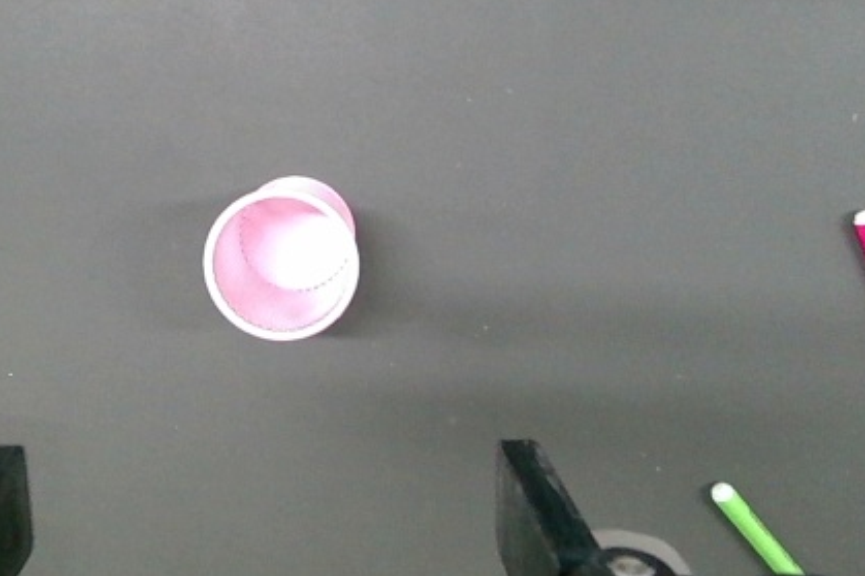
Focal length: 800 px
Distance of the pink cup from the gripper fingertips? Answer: Around 15.5 inches to the pink cup.
